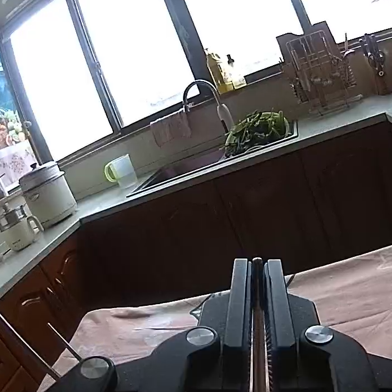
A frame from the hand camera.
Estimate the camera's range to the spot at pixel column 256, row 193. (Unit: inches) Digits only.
52.1
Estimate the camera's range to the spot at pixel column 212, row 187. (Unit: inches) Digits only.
53.5
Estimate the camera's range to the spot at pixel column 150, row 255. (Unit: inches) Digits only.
61.5
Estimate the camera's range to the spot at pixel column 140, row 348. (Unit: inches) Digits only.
21.2
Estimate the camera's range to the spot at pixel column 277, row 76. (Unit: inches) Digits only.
64.9
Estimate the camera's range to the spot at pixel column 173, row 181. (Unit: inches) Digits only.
57.2
